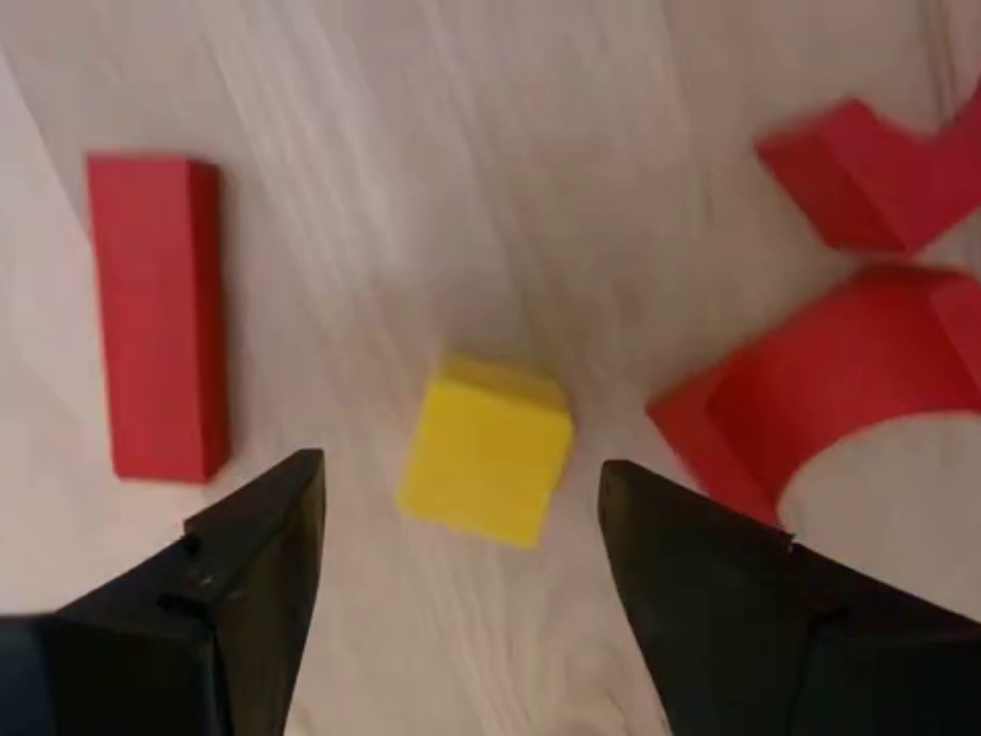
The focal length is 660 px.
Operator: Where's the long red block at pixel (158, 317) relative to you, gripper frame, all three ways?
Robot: left: 6.9 centimetres, up: 1.7 centimetres, forward: 4.7 centimetres
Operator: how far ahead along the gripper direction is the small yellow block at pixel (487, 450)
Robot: ~2.2 centimetres
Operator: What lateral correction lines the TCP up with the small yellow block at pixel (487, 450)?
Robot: right: 0.3 centimetres
